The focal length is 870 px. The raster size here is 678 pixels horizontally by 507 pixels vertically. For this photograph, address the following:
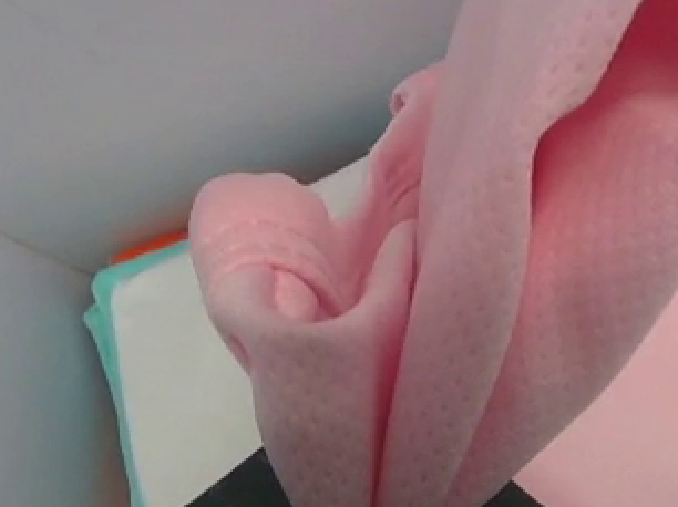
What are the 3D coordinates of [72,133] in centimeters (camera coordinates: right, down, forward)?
(-10.1, -4.5, 33.5)

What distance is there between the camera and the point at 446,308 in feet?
0.247

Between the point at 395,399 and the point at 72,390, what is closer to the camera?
the point at 395,399

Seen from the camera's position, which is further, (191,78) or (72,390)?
(72,390)

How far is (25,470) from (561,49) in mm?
350

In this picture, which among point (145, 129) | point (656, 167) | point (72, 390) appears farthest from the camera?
point (72, 390)

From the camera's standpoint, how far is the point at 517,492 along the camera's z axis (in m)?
0.088

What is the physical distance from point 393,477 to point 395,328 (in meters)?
0.013

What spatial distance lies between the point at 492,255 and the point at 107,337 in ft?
1.158

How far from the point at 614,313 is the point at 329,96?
272 mm

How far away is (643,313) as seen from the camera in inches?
2.99

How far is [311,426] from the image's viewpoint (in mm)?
79

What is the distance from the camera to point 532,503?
0.277ft

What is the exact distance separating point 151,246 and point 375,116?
134 millimetres

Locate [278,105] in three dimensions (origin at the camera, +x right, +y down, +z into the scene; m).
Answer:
(-0.023, -0.057, 0.339)

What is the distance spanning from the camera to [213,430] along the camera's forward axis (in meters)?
0.352

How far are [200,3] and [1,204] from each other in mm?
150

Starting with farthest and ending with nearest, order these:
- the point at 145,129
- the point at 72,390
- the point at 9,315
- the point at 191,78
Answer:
the point at 72,390 → the point at 9,315 → the point at 145,129 → the point at 191,78

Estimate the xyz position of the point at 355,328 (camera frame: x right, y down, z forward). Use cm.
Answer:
(0.2, 0.7, 7.9)

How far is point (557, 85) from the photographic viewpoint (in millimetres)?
74

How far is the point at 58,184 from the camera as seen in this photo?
36.7cm

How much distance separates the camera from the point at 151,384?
37.0 cm
